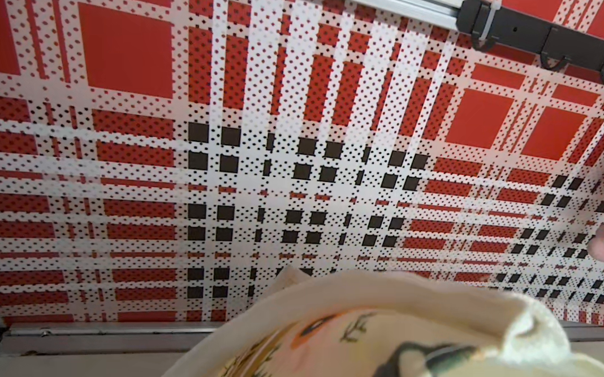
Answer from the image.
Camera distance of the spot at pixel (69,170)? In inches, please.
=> It's roughly 17.8 in from the lens.
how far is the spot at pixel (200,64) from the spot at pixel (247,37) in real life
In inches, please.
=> Best guess: 2.0 in.
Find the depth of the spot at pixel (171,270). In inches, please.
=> The spot at pixel (171,270) sits about 21.5 in away.
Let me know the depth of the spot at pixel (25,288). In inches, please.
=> The depth is 21.3 in.
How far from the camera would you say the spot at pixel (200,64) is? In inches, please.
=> I'd say 15.3 in.
